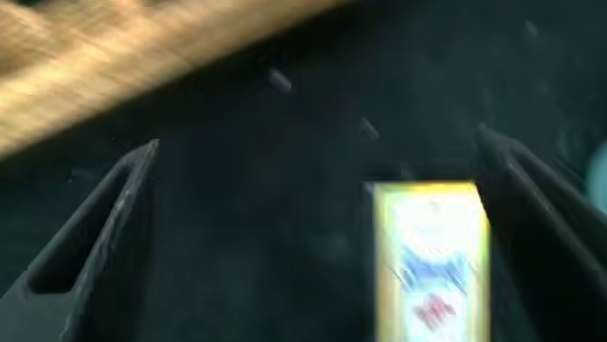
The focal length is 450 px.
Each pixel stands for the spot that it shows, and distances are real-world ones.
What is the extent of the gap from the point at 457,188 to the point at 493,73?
80 millimetres

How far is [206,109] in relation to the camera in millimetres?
241

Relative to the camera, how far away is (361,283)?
25.3 centimetres

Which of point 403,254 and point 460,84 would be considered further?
point 460,84

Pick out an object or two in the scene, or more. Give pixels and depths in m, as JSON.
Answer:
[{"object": "box", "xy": [431, 278], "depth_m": 0.243}]

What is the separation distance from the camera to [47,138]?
0.735 feet

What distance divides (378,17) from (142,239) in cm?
20.7

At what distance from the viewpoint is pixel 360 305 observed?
25.2 cm

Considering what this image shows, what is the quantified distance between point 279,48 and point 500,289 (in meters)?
0.192

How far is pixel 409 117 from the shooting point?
0.861ft

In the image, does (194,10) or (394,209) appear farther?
(394,209)

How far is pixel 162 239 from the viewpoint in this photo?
234 millimetres

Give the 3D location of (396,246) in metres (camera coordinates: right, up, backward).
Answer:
(0.049, -0.040, -0.240)

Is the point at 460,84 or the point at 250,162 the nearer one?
the point at 250,162

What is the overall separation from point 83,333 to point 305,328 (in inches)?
7.31

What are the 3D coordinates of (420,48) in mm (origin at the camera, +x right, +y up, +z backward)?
(70, 73, -266)

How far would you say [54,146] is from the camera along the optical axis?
22.5 cm

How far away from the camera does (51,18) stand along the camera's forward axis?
0.706ft
